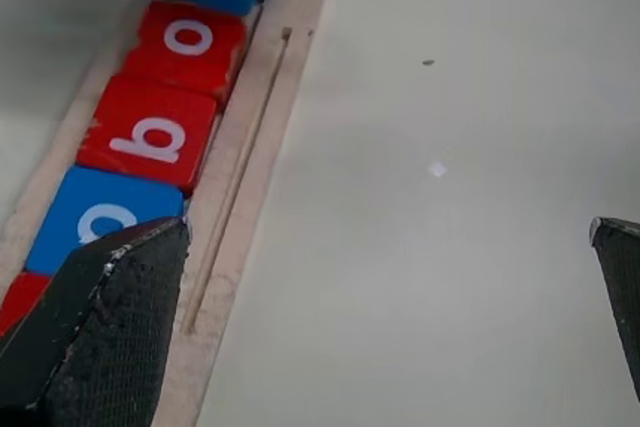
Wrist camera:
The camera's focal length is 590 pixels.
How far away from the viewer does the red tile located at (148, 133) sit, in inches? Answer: Estimated at 6.4 inches.
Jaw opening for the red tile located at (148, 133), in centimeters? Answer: Close to 3.1 centimeters.
